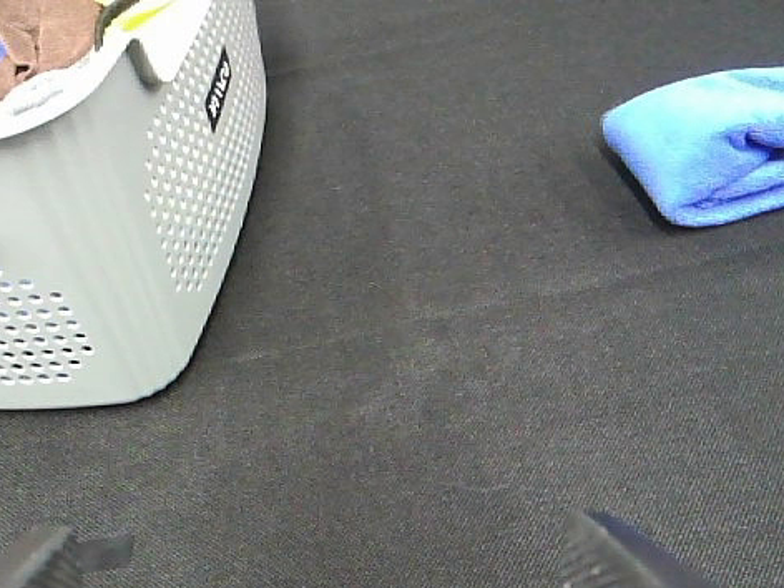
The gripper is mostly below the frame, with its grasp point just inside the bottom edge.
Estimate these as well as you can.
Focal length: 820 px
(1) Tell me if the tool tip is pointed at the white bin at <92, 208> with no more than 2 inches of miss.
Solution: No.
(2) Distance between end-effector fingertips and the towel at <723, 148> in inches? Round it.
Solution: Approx. 17 inches.
(3) If we only count the gripper's forward direction, how far is the white bin at <92, 208> from the fingertips in inches? Round it.
Solution: Approx. 10 inches.
